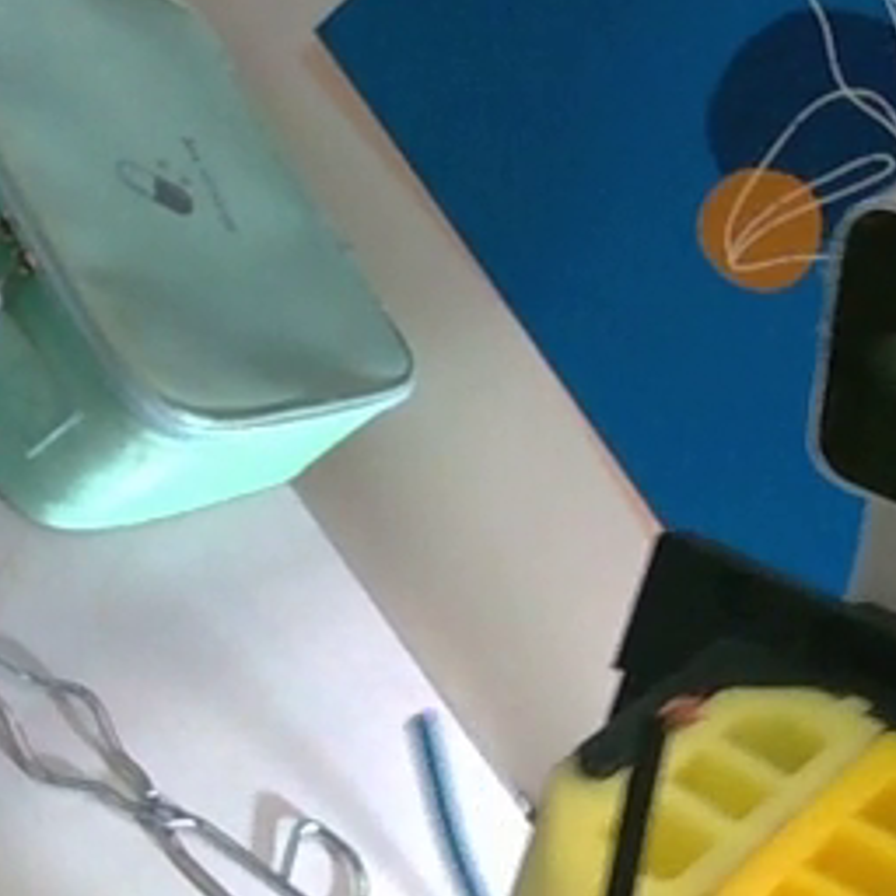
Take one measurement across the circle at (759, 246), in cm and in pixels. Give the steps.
Physical size ≈ 6.0 cm
Edge pixels: (759, 169), (759, 292)
Size in pixels = 292 - 169 = 123 px
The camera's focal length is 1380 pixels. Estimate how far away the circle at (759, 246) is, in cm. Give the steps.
Distance from the camera = focal length · physical size / size in pixels = 1380 · 6.0 / 123 = 67.3 cm
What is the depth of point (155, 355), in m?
0.54
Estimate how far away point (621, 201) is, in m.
0.70
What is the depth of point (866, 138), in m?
0.65
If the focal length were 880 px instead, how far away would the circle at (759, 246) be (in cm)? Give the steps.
Distance from the camera = focal length · physical size / size in pixels = 880 · 6.0 / 123 = 42.9 cm
